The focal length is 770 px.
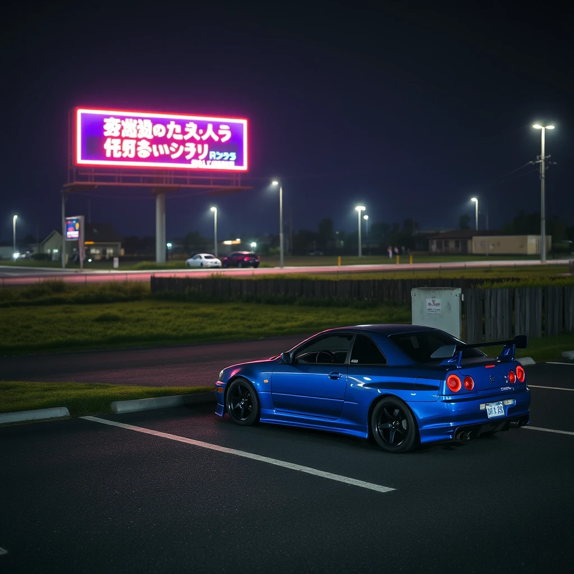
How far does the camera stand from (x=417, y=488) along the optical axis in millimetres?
6820

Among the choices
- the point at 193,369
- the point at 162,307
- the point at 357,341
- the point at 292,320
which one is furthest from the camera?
the point at 162,307

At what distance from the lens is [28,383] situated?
43.1ft

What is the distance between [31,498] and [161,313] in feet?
74.2

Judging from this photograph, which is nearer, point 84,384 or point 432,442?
point 432,442

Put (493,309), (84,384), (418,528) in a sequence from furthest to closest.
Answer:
(493,309) → (84,384) → (418,528)

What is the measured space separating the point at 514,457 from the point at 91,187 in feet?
211

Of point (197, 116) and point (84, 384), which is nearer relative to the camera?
point (84, 384)

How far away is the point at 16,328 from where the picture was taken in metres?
23.4

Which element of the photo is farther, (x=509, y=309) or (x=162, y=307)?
(x=162, y=307)

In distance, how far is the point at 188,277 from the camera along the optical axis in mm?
38062

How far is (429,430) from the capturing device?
7.96 metres

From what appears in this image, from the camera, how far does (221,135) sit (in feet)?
234

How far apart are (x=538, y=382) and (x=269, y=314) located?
15.8m

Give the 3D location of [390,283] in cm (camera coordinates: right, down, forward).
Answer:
(401, -14, 3003)

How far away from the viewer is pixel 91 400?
35.8 ft

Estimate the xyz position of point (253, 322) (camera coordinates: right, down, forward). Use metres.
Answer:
(-1.10, 1.15, 25.44)

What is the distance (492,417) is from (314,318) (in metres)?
18.2

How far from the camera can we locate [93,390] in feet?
38.9

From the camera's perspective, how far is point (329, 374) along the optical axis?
8.89m

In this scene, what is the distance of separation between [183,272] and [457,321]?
4868cm

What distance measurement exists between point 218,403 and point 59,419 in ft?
7.07

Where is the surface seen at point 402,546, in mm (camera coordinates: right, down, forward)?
(796, 1787, 5324)
